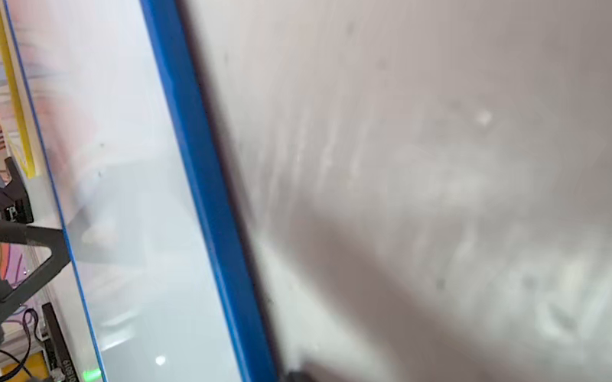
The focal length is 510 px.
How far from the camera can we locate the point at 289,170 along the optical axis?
87 millimetres

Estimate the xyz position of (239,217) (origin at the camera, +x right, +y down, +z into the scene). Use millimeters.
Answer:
(-14, 5, 108)

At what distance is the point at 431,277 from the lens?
72mm

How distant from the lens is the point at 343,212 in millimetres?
80

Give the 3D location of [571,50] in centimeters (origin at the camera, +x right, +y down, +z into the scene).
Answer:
(2.1, -1.1, 4.9)

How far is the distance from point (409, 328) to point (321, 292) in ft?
0.060

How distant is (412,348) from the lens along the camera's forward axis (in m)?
0.080

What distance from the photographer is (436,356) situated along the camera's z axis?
3.01 inches

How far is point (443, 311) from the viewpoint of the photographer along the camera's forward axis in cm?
7.3

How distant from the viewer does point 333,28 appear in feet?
0.211

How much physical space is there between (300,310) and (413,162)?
0.146ft

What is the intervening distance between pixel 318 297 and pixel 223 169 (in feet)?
0.099

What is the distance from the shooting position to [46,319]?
0.526 m

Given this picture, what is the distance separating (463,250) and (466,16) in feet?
0.083

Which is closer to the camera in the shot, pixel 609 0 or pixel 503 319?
pixel 609 0

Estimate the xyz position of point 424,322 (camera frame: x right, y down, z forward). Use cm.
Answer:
(1.4, 1.5, 7.6)

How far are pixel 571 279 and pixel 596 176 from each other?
1.0cm

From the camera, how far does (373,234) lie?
0.253ft

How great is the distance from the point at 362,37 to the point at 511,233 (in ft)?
0.080
